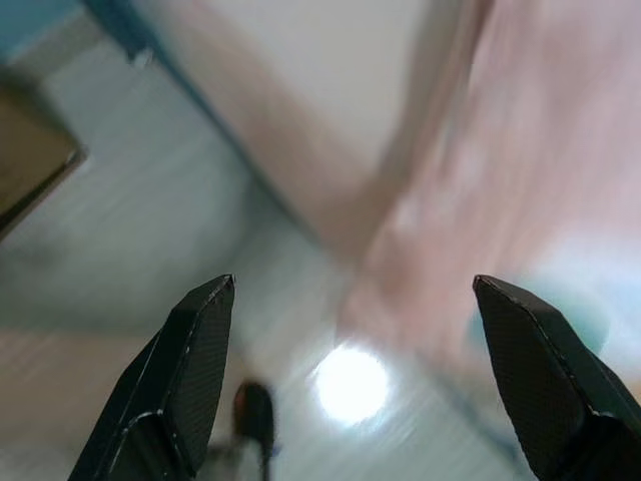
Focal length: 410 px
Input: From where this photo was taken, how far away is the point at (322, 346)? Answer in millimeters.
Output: 682
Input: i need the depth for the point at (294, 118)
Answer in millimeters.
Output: 334
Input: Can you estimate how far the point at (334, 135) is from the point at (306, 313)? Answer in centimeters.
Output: 42.0
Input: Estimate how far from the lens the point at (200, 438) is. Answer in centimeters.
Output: 8.1
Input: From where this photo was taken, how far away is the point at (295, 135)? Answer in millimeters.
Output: 348
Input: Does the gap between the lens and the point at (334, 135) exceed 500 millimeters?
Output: No.
